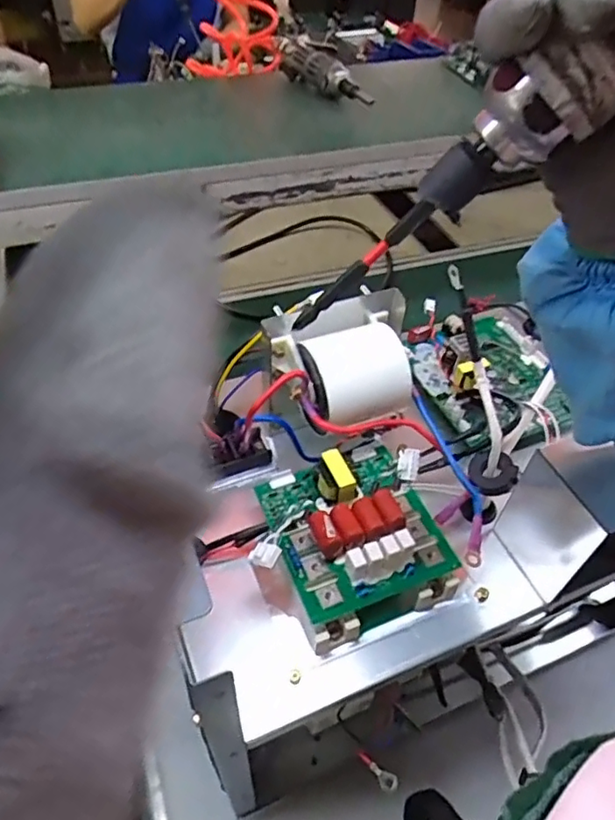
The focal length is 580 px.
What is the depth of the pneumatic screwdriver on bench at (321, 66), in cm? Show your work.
Opposite edges: (280, 55), (374, 100)
Actual span ≈ 14.0 cm
Apparent span = √((374 − 280)² + (100 − 55)²) = 104 px
Distance from the camera = focal length × actual span ÷ apparent span = 580 × 14.0 ÷ 104 = 78.1 cm
